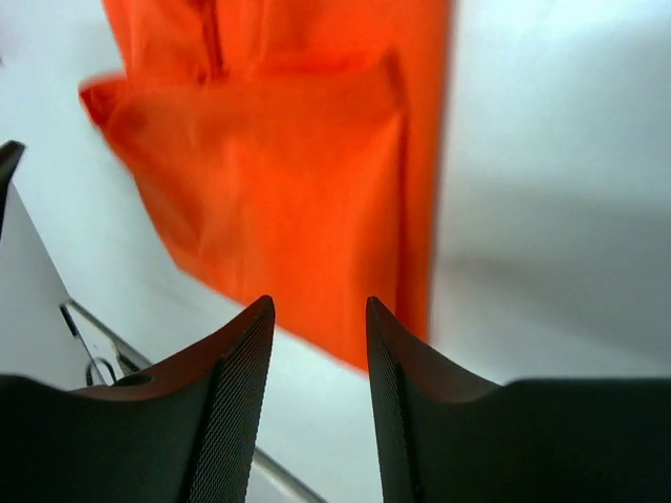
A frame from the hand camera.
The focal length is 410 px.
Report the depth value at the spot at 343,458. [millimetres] 358 mm.
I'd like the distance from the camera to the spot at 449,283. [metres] 0.198 m.
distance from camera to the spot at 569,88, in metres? 0.131 m.
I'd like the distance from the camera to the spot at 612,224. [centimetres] 14.1 cm.
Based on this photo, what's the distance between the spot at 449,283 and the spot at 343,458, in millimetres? 233 mm.
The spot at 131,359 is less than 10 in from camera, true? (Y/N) N.
